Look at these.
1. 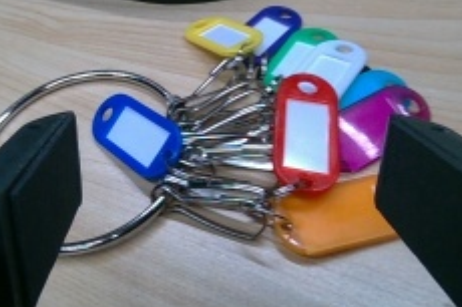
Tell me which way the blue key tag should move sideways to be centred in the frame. right
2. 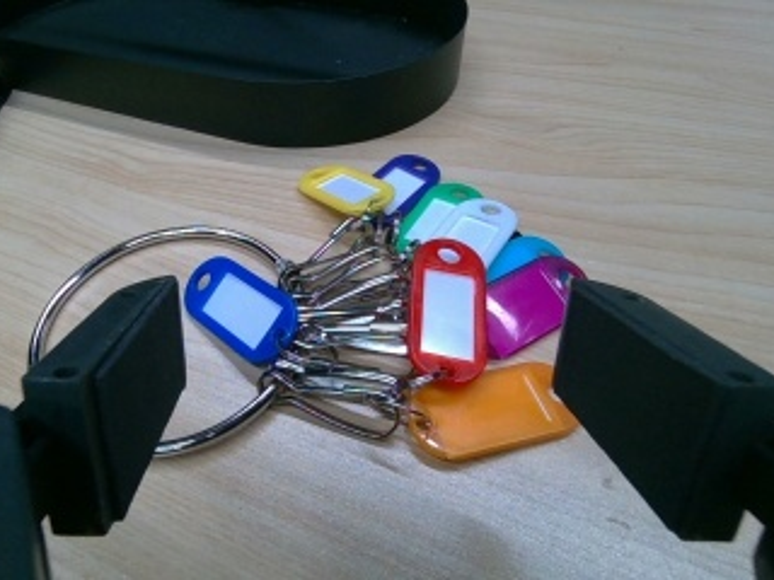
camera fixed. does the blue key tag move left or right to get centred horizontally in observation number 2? right
